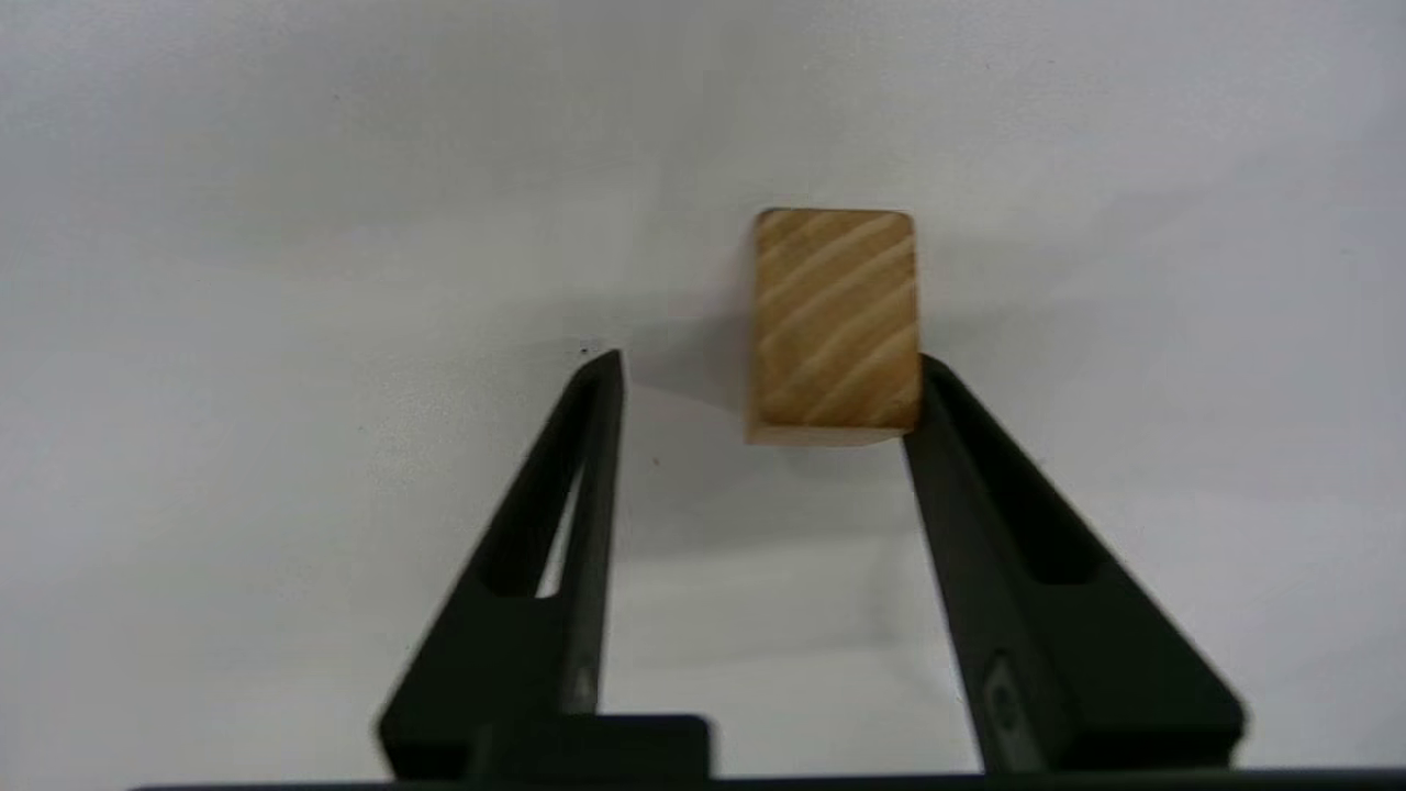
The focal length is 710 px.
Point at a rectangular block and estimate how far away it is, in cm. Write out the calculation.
Position in the image: (837, 371)
Edges: (754, 326), (917, 326)
Size in pixels = 917 - 754 = 163 px
Real size ~ 2.6 cm
Distance from the camera = focal length * real size / size in pixels = 710 * 2.6 / 163 = 11.3 cm
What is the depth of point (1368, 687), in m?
0.20
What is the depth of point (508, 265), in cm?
12.1
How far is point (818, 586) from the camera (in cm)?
17.1
